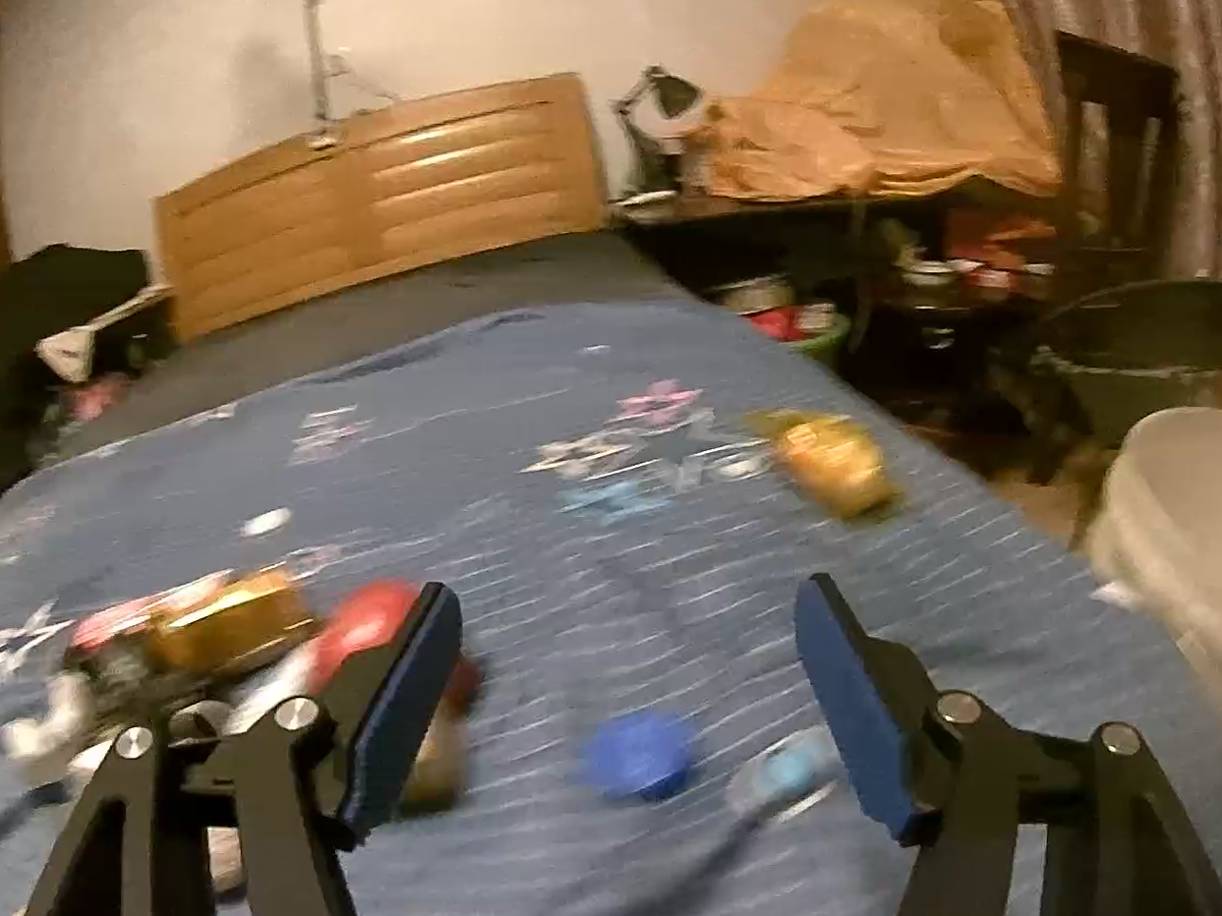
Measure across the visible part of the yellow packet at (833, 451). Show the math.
Physical size: about 5.7 cm
Edges: (794, 484), (865, 426)
Size in pixels = sqrt((865 - 794)^2 + (484 - 426)^2) = 92 px
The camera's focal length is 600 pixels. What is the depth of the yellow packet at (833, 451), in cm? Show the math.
Depth = focal length * physical size / size in pixels = 600 * 5.7 / 92 = 37.2 cm
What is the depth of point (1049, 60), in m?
1.068
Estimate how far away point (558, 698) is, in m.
0.250
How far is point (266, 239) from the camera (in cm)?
159.9
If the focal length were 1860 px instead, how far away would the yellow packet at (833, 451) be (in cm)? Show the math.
Depth = focal length * physical size / size in pixels = 1860 * 5.7 / 92 = 115.2 cm
